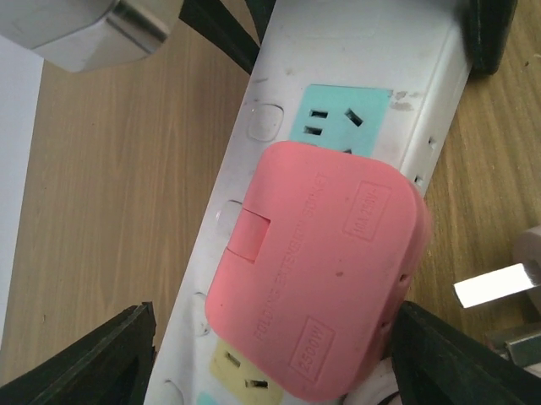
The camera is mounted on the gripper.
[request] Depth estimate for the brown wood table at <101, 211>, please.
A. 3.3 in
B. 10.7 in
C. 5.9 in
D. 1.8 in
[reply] B. 10.7 in
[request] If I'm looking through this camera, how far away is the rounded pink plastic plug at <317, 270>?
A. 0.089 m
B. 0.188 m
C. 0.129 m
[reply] A. 0.089 m
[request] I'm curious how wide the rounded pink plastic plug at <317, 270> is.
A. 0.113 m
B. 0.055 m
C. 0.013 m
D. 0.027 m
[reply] B. 0.055 m
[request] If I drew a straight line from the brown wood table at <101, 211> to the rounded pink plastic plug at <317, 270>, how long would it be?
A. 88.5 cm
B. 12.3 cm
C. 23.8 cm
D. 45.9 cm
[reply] C. 23.8 cm
